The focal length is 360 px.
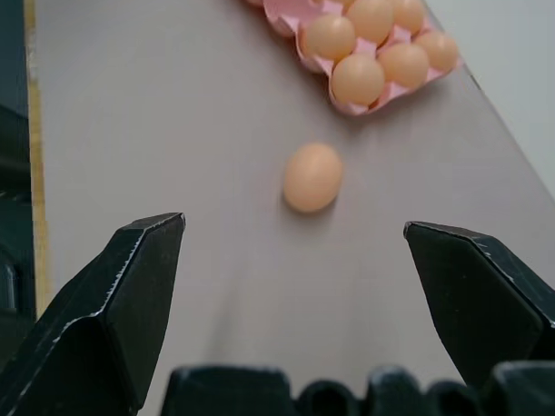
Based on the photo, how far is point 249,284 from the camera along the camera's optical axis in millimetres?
208

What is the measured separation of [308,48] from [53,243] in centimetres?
21.9

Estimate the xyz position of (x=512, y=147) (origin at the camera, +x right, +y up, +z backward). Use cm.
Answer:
(21.1, 5.4, -31.9)

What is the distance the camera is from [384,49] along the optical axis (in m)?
0.289

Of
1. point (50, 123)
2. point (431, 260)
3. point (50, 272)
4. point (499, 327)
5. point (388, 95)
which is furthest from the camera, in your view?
point (388, 95)

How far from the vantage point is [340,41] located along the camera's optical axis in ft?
0.881

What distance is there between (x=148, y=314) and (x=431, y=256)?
2.67 inches

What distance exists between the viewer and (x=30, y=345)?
0.052 metres

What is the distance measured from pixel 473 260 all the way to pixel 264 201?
171 mm

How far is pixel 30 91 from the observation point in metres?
0.239

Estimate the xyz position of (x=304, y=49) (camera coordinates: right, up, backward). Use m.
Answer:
(0.021, 0.122, -0.273)

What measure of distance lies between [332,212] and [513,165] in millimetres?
185

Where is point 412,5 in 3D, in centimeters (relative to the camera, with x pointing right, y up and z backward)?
(11.6, 17.3, -30.3)

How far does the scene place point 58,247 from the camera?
200 mm

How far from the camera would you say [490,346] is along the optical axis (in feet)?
0.223

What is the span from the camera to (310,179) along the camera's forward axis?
219mm

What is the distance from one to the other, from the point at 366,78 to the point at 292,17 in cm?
8.2

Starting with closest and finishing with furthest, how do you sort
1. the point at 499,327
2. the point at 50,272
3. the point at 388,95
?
the point at 499,327 < the point at 50,272 < the point at 388,95

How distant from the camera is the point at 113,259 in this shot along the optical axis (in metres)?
0.066

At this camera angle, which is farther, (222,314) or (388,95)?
(388,95)

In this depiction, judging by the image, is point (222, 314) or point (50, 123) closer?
point (222, 314)

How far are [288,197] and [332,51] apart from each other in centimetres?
12.3
